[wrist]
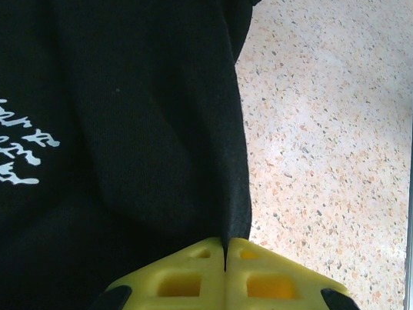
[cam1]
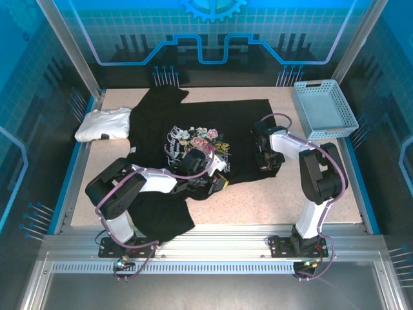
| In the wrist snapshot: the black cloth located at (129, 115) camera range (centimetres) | 13.0 |
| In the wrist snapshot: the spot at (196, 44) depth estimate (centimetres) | 15.4 |
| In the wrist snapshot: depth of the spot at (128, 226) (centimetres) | 12.0 |
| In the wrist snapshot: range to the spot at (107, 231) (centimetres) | 11.7 |
